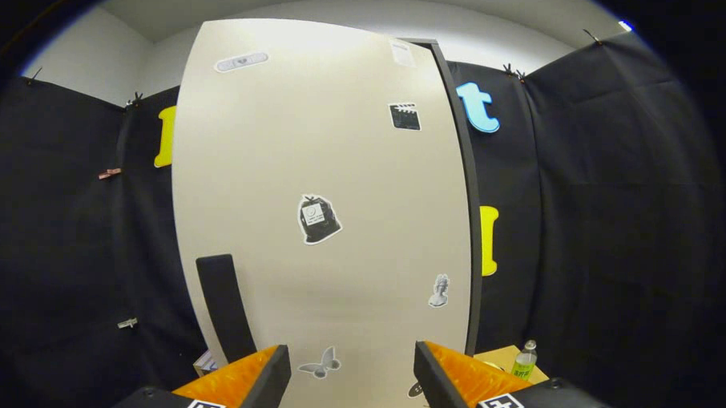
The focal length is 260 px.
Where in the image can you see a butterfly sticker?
[322, 367]

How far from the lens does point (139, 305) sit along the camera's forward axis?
2.072 ft

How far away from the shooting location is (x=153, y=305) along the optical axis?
0.65m

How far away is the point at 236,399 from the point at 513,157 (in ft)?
4.13

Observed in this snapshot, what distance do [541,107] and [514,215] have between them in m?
0.66

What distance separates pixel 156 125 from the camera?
776 mm

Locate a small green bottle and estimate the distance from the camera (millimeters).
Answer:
[525, 360], 450 millimeters

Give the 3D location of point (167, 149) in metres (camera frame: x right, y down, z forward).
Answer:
(-0.720, -0.265, 0.767)

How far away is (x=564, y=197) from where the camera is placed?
90.1 cm

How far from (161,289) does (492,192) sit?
1.35 meters

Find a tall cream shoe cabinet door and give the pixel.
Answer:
(321, 243)

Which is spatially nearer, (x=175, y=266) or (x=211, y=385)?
(x=211, y=385)

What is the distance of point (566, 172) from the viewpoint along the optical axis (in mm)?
882

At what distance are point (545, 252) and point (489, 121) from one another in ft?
2.36

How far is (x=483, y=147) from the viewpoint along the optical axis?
40.08 inches

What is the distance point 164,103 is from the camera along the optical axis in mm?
798

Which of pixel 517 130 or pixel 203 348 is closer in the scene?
pixel 203 348

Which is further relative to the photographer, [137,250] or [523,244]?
[523,244]

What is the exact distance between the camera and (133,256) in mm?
665

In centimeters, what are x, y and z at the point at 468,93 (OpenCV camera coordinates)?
(46.9, -58.3, 102.0)
